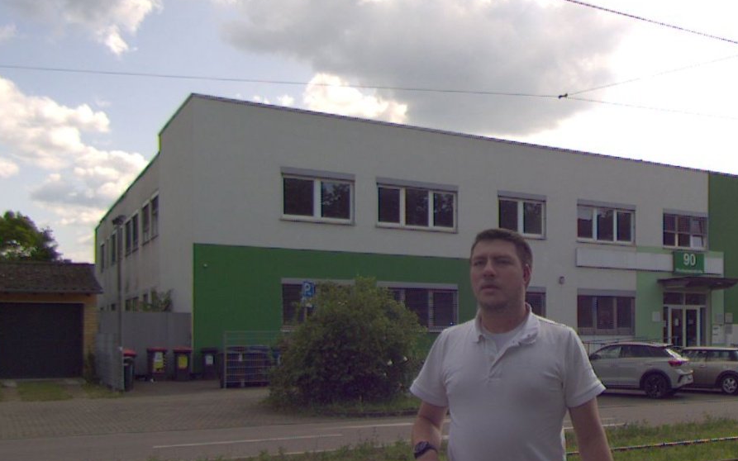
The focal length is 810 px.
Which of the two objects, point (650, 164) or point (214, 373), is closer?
point (214, 373)

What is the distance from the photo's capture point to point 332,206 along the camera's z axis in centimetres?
3458

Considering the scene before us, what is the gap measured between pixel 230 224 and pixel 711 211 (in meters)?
23.4

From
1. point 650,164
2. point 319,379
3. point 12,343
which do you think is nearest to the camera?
point 319,379

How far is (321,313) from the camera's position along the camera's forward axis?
18813 mm

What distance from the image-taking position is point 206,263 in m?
28.8

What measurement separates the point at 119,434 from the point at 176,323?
14997mm

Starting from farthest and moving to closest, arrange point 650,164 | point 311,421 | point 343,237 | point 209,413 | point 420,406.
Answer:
point 650,164 → point 343,237 → point 209,413 → point 311,421 → point 420,406

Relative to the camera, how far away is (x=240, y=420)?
15.7 metres

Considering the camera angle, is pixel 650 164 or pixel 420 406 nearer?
pixel 420 406

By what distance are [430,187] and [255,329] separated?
8.77m

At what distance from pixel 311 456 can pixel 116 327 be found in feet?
64.8

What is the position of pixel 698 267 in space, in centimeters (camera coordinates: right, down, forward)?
(1602, 161, 3783)

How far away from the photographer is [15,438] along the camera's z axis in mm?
13495

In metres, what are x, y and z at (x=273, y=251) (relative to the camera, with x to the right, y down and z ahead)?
(-3.25, 0.76, 29.71)

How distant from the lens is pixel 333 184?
34710 mm

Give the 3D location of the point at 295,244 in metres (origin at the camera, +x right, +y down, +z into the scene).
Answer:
(-2.53, 0.54, 30.04)

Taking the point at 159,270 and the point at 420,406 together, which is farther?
the point at 159,270

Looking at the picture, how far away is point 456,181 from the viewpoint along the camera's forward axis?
32926 millimetres

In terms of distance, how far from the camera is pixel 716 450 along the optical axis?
365 inches

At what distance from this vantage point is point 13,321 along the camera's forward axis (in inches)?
1054

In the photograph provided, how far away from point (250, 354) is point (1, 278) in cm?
777

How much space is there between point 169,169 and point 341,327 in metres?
15.5
